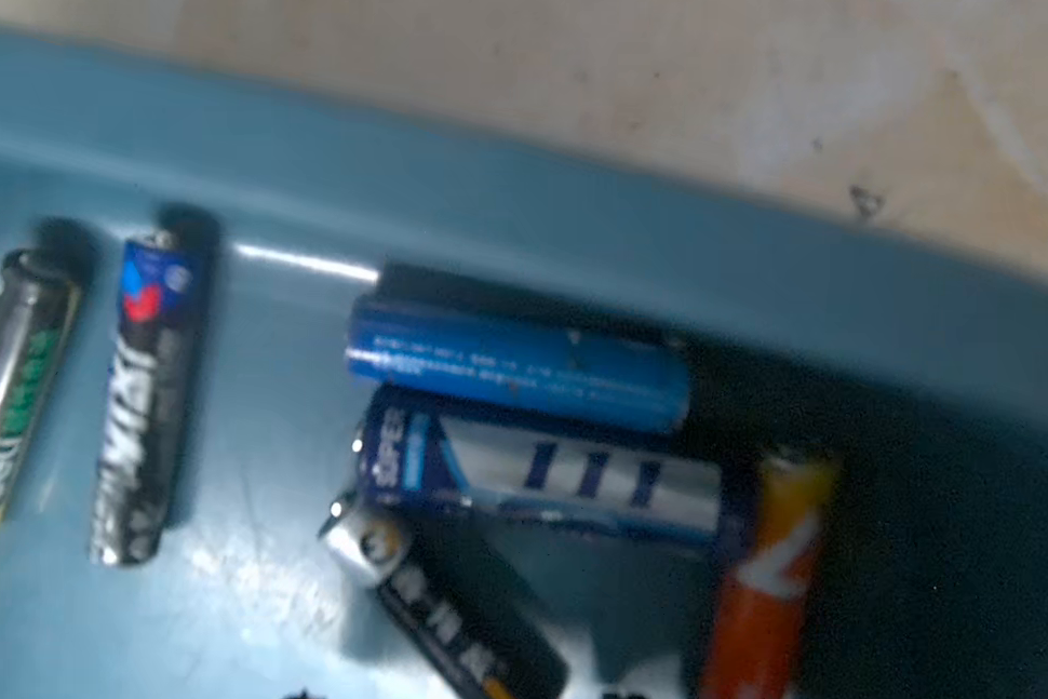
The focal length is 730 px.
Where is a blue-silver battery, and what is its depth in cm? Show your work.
Pixel: (513, 363)
Edges: (348, 335), (689, 395)
Size in pixels = sqrt((689 - 348)^2 + (395 - 335)^2) = 346 px
Actual size: about 4.1 cm
Depth = focal length * actual size / size in pixels = 730 * 4.1 / 346 = 8.7 cm
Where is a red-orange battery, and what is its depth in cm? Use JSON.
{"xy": [766, 585], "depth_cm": 9.0}
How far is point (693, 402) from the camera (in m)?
0.09
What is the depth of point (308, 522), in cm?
10.4
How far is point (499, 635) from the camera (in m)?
0.10
